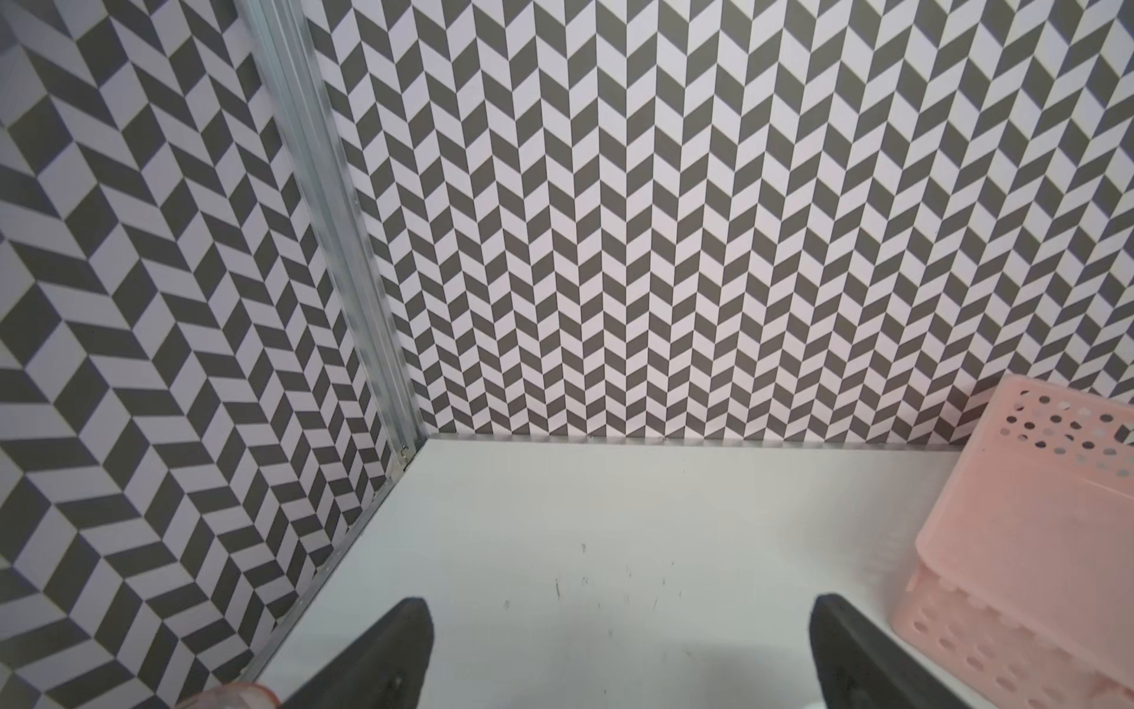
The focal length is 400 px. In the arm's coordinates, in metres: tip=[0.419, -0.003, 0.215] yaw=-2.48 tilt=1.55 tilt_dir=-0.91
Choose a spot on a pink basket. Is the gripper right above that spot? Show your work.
Pink basket: pixel (990, 628)
Spot straight below the gripper: below the picture
Offset right in the picture ≈ 0.222 m
Offset up in the picture ≈ 0.074 m
Picture right, in the arm's axes = (cos(yaw), sin(yaw)) = (cos(-2.48), sin(-2.48)) = (-0.789, -0.614)
Picture up, in the arm's axes = (-sin(yaw), cos(yaw)) = (0.614, -0.789)
Move = offset right * picture right + offset up * picture up = 0.222 * (-0.789, -0.614) + 0.074 * (0.614, -0.789) = (-0.130, -0.195) m
Target = tip + move = (0.419, -0.003) + (-0.130, -0.195) = (0.289, -0.198) m
Length of the move = sqrt((-0.130)^2 + (-0.195)^2) = 0.234 m
Lined up (within 0.02 m)? 0.234 >= 0.02, so no
